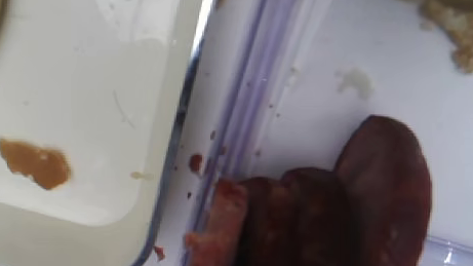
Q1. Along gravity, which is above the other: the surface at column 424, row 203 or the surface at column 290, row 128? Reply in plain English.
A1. Of the surface at column 424, row 203 and the surface at column 290, row 128, the surface at column 424, row 203 is higher.

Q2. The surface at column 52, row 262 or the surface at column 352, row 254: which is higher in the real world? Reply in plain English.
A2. The one that's higher is the surface at column 352, row 254.

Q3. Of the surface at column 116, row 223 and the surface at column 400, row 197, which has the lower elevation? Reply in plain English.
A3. Of the surface at column 116, row 223 and the surface at column 400, row 197, the surface at column 116, row 223 is lower.

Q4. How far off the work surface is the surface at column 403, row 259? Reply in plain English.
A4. Relative to the work surface, the height of the surface at column 403, row 259 is 2.1 inches.

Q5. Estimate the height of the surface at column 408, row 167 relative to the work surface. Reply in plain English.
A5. Relative to the work surface, the height of the surface at column 408, row 167 is 1.5 inches.

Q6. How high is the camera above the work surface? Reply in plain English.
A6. The lens's height over the work surface is 6.0 inches.

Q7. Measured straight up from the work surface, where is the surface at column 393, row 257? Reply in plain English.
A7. Measured up from the work surface, the surface at column 393, row 257 is at 2.1 inches.

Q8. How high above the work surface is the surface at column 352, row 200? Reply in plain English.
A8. Measured up from the work surface, the surface at column 352, row 200 is at 1.5 inches.

